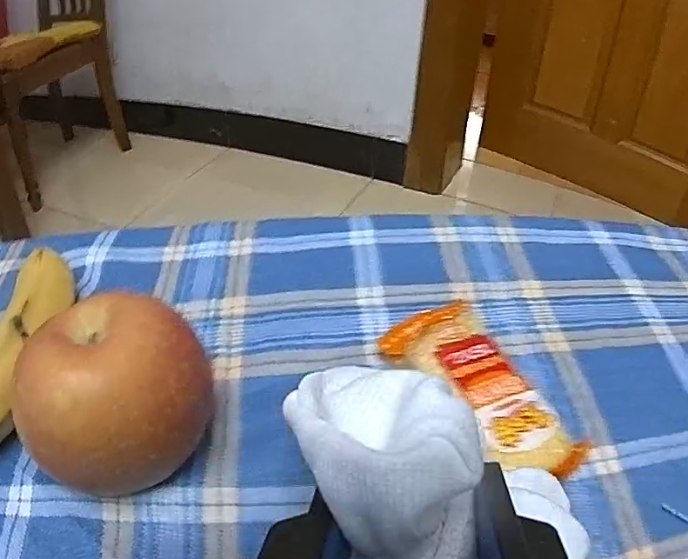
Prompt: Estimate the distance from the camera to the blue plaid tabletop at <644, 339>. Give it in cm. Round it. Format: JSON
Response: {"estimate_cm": 24}

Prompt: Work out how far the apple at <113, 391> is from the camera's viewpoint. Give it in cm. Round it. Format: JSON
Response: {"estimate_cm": 15}

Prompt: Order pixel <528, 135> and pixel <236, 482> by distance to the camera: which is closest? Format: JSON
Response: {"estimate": "pixel <236, 482>"}

